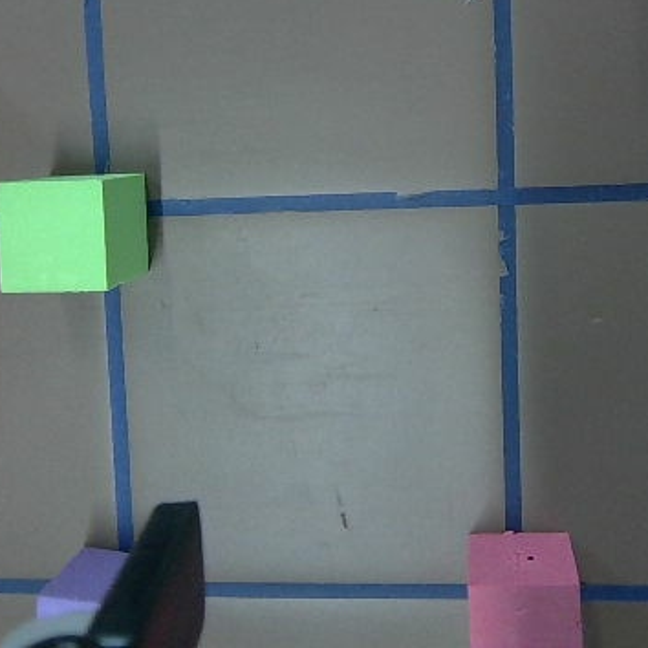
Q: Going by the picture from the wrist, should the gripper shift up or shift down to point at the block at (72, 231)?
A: up
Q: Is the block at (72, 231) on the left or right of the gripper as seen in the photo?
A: left
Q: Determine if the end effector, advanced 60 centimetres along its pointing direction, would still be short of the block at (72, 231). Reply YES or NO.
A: NO
